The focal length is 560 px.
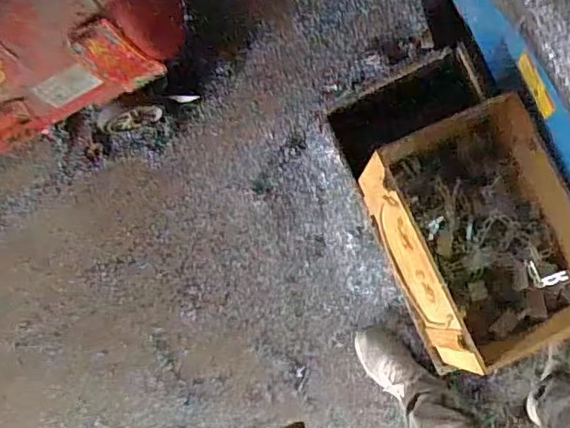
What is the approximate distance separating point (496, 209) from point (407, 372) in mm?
473

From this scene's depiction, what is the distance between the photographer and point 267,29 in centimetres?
144.7

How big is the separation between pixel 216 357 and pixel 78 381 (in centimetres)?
38.6

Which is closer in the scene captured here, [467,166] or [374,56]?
[467,166]

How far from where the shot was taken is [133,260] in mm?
1504

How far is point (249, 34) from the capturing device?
144.9 cm

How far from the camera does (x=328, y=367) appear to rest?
4.482 feet

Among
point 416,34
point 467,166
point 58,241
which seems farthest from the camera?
point 58,241

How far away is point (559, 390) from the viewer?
1.095m

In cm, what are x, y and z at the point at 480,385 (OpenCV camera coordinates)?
(45.3, 39.9, 128.7)

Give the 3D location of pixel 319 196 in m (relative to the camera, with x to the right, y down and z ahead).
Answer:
(0.085, -0.043, 1.381)

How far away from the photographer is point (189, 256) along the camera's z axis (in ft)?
4.802

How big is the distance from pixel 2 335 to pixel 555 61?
5.249ft

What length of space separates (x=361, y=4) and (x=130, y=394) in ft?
3.794

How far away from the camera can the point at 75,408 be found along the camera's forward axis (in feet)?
4.953

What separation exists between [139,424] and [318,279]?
0.600m

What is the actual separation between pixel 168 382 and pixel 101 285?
307 mm

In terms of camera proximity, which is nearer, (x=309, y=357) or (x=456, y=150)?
(x=456, y=150)

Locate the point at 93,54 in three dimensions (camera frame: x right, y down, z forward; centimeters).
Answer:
(-36.2, -30.3, 108.5)

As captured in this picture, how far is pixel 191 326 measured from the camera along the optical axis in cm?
145.0

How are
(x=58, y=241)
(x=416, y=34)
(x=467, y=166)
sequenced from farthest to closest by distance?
(x=58, y=241)
(x=416, y=34)
(x=467, y=166)

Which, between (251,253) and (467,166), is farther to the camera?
(251,253)

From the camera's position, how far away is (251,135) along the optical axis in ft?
4.695
